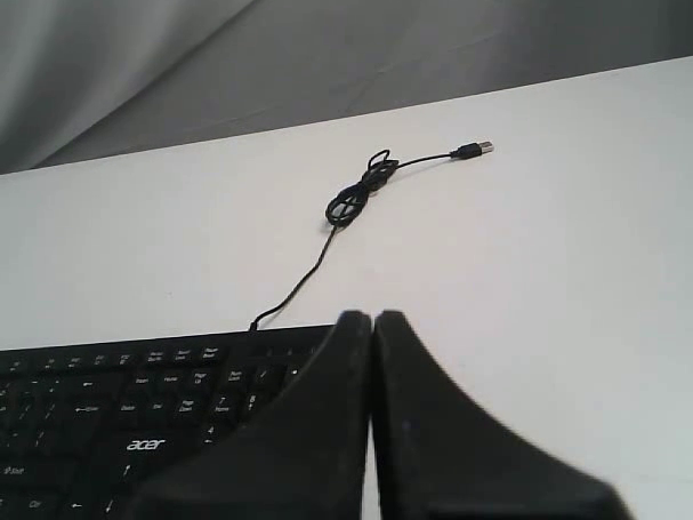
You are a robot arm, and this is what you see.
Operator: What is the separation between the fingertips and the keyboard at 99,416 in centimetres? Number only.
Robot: 27.7
